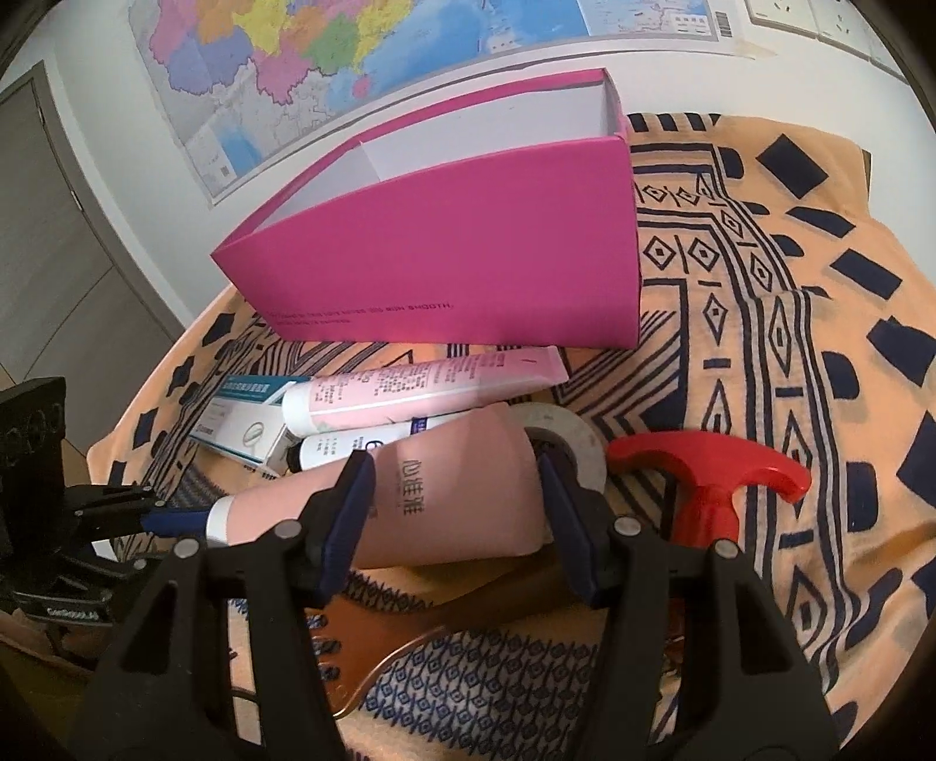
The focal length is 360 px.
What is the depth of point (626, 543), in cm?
6.7
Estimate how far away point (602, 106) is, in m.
0.24
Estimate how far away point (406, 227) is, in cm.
15.1
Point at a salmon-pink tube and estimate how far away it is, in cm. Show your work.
Position in the image: (401, 392)
Opposite edges: (420, 363), (429, 416)
Apparent size = sqrt((429 - 420)**2 + (416 - 363)**2) = 54 px
Actual size ~ 2.5 cm
Distance = focal length * actual size / apparent size = 360 * 2.5 / 54 = 16.7 cm
